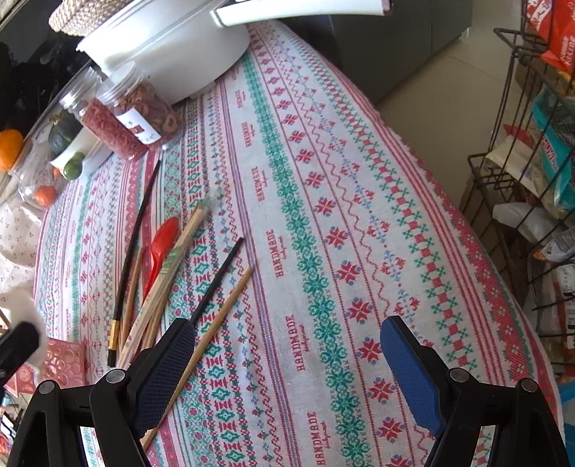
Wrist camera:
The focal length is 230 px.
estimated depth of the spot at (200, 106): 13.1 in.
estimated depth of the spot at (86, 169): 13.4 in.
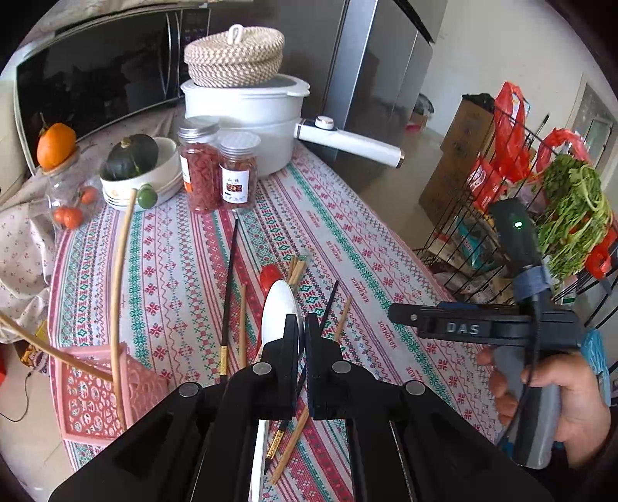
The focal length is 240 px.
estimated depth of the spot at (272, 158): 15.8 in.
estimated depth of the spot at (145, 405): 5.0 in.
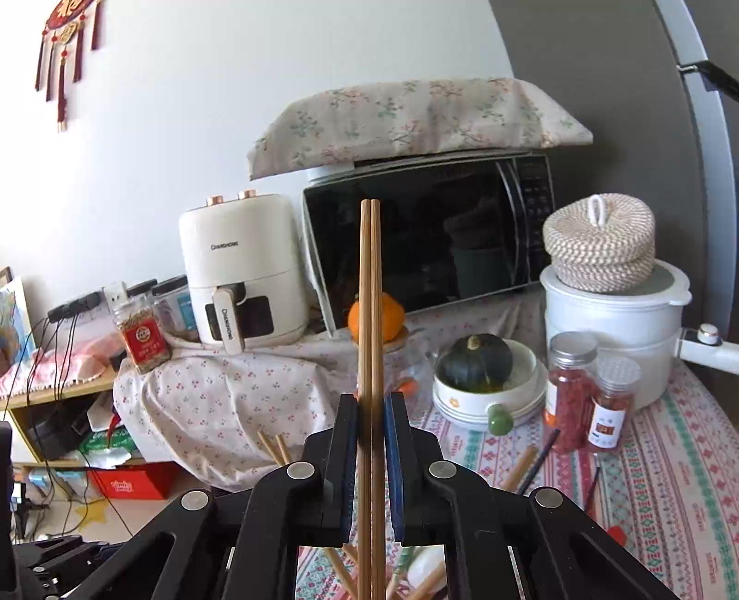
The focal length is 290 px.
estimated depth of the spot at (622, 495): 10.4 in.
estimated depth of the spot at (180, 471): 33.8 in.
